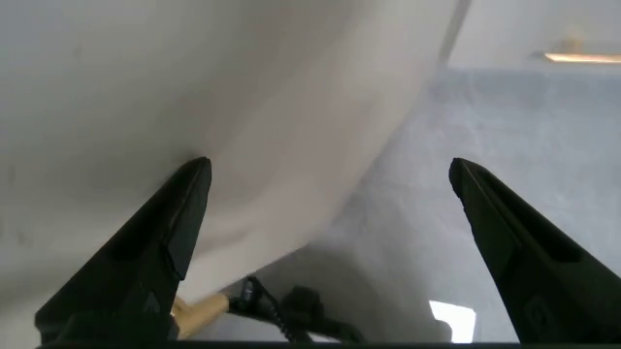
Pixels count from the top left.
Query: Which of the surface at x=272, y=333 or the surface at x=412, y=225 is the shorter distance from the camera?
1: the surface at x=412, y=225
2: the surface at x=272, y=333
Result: 2
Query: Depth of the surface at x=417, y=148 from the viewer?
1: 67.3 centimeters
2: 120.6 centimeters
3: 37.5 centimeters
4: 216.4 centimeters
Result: 1
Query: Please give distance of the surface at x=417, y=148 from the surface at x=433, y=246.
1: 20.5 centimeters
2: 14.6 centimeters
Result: 1
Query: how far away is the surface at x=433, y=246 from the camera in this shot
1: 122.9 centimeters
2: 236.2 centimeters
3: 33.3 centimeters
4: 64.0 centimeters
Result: 4
